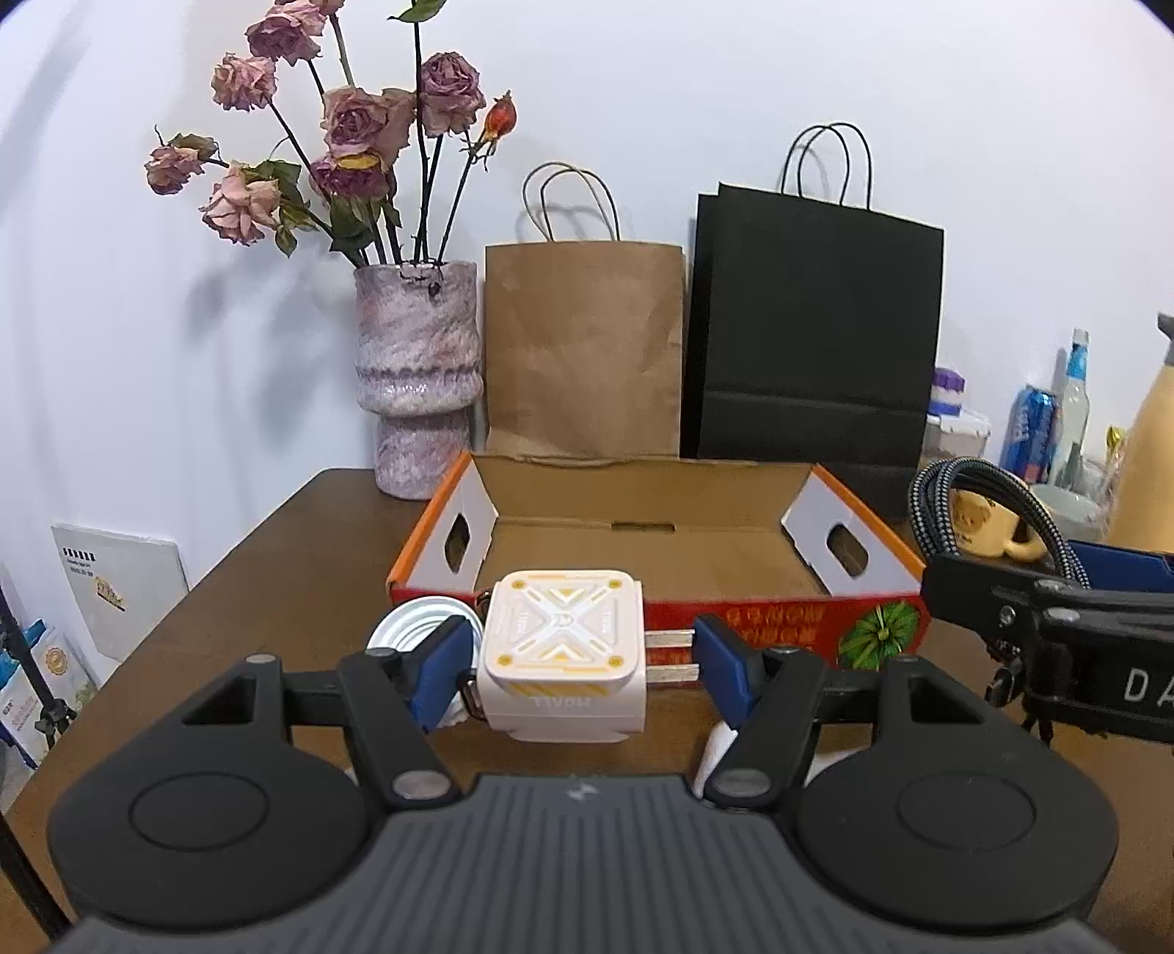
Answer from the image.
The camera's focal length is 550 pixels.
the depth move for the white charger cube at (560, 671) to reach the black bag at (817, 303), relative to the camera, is farther
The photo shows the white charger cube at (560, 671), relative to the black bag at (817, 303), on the left.
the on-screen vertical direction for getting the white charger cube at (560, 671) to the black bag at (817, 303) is up
